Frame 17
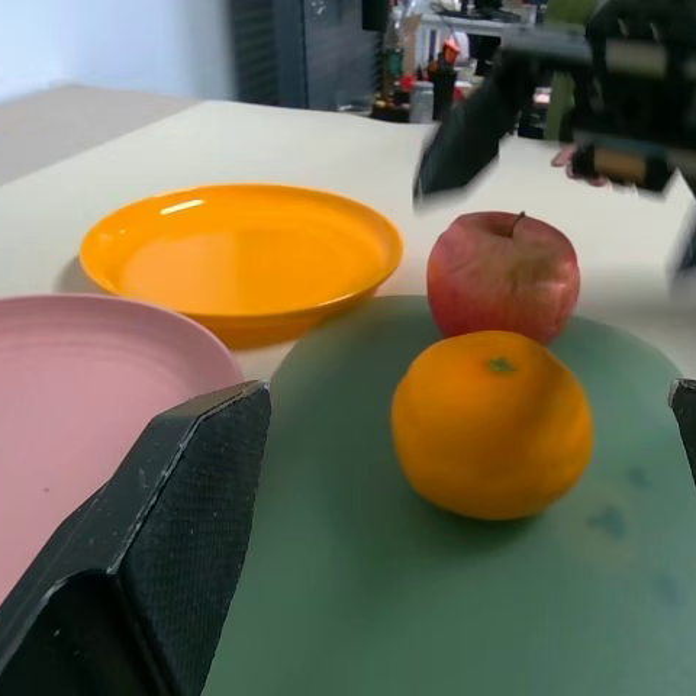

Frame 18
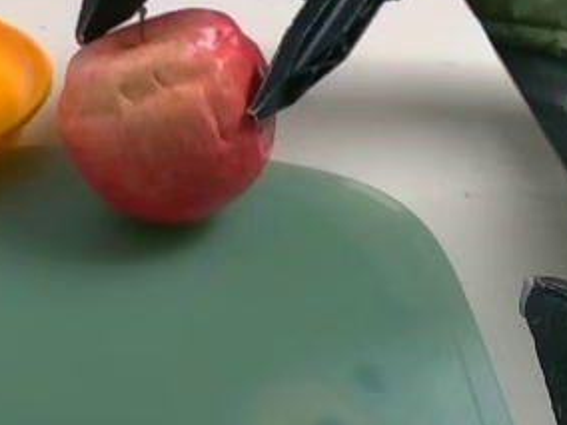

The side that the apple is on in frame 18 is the left.
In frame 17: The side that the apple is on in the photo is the right.
